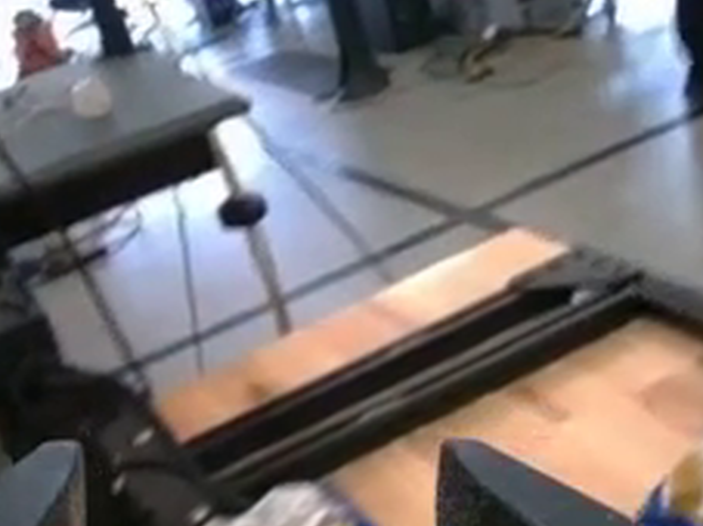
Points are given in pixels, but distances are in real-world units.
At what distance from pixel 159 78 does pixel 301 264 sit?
1983 mm

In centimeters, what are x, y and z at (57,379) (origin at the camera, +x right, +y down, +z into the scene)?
(-15.4, 6.1, 50.5)

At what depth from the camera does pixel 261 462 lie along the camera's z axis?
596 mm

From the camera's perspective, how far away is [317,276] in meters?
2.894

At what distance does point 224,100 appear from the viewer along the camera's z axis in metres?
0.884

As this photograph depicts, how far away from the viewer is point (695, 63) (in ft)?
11.310

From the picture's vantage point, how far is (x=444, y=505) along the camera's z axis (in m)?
0.109

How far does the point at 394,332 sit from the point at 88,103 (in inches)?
17.23

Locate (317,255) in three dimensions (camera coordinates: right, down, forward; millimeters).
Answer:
(-114, -22, 3040)

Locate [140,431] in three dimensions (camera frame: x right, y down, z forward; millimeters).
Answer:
(-116, 93, 536)

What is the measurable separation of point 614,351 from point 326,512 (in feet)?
0.761

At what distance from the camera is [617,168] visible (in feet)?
10.199

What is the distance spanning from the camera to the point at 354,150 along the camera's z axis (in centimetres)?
392.6

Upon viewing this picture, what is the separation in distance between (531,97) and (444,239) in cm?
122.6

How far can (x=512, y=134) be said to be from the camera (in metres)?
3.597

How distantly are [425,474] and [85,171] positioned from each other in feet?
1.420

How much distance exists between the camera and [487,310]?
0.685 m

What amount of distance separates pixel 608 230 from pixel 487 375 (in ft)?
7.175

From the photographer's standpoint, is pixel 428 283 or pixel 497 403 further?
pixel 428 283
